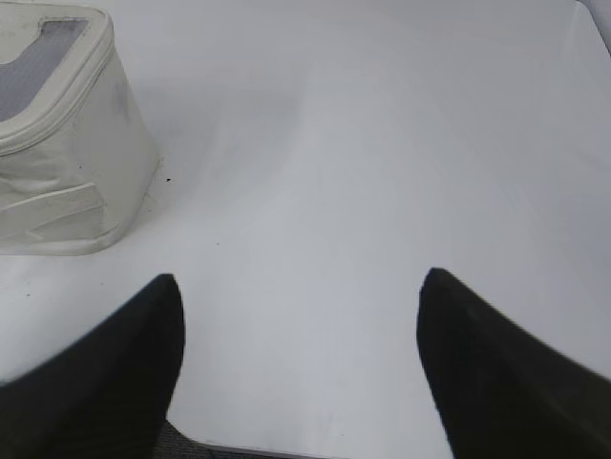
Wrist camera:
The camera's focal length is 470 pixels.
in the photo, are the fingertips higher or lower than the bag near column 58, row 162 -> lower
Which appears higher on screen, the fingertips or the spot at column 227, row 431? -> the fingertips
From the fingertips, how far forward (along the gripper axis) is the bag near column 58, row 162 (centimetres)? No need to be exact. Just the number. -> 21
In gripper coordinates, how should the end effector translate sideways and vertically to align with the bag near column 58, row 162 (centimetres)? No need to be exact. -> 16 to the left, 3 down
